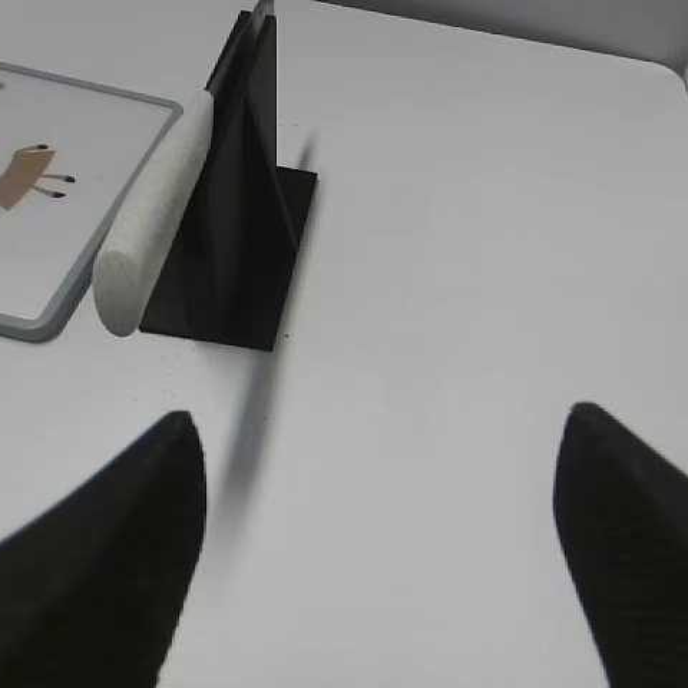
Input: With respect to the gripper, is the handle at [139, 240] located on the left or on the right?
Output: Left, I think.
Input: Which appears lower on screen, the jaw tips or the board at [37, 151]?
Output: In the photo, the jaw tips appear lower than the board at [37, 151].
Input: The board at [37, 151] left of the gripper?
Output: yes
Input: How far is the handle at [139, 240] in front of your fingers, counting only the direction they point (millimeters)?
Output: Estimated 147 mm.
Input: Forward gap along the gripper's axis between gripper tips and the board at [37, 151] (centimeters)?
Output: It's 38.5 cm.
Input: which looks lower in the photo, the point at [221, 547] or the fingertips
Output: In the photo, the point at [221, 547] appears lower than the fingertips.
